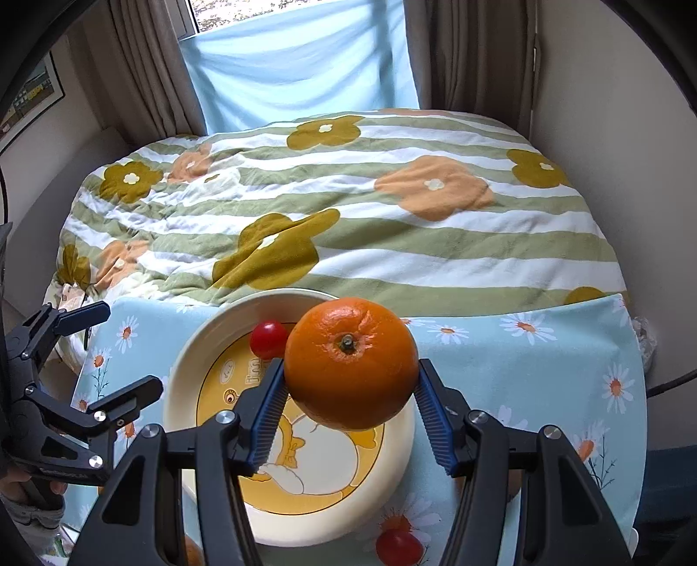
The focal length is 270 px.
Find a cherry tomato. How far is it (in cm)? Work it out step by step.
Position in the image: (267, 341)
Edge pixels: (268, 320), (268, 359)
Apparent size = 359 - 320 = 39 px
True size ≈ 3.1 cm
Distance = focal length * true size / apparent size = 270 * 3.1 / 39 = 21.5 cm
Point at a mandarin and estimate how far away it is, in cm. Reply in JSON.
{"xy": [352, 356], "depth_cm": 9.0}
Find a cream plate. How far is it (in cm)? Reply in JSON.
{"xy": [323, 480], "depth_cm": 16.1}
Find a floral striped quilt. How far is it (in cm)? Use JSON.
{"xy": [434, 213], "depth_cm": 52.9}
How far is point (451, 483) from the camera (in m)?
0.151
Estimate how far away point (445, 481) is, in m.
0.153
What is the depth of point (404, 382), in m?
0.093
